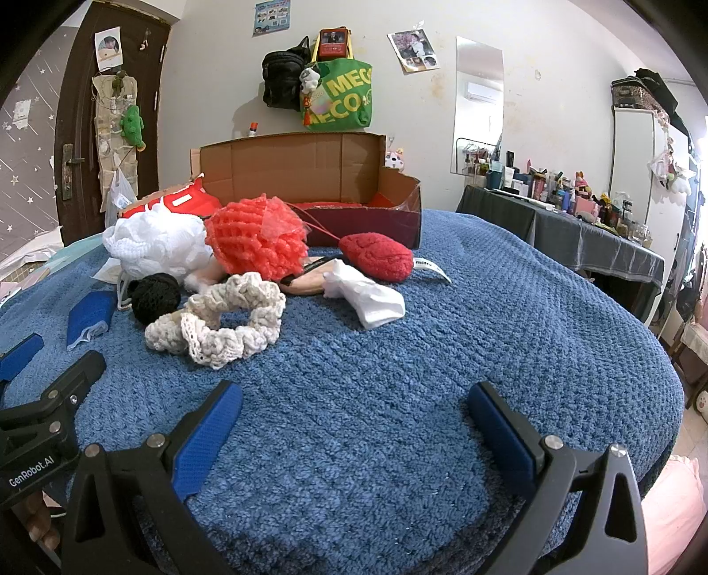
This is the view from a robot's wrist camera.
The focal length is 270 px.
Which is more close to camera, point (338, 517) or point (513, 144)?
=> point (338, 517)
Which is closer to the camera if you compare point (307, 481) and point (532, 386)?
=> point (307, 481)
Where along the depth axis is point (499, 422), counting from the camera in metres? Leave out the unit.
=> 0.077
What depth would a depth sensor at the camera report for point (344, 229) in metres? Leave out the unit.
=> 0.253
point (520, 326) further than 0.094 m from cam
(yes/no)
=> Yes
